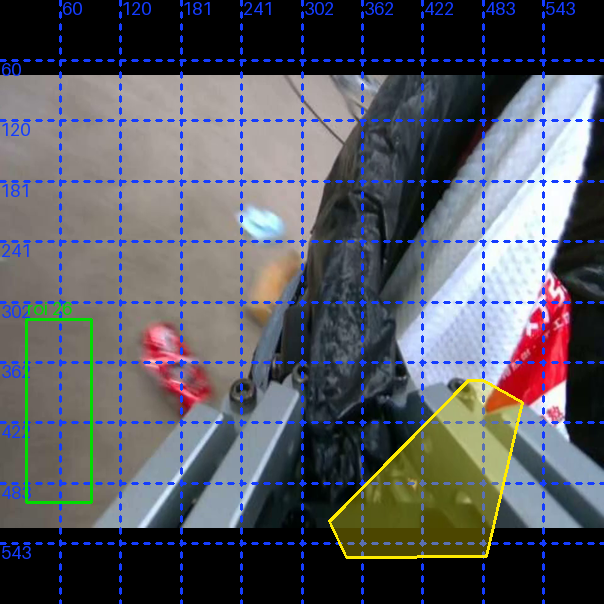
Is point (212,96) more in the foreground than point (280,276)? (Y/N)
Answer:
N.
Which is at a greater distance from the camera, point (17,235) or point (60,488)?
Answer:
Point (17,235), by depth.
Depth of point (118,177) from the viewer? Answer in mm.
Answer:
I'd estimate 719 millimetres.
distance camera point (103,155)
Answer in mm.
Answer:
I'd estimate 730 millimetres.
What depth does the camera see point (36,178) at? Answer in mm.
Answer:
The camera is 622 millimetres from point (36,178).
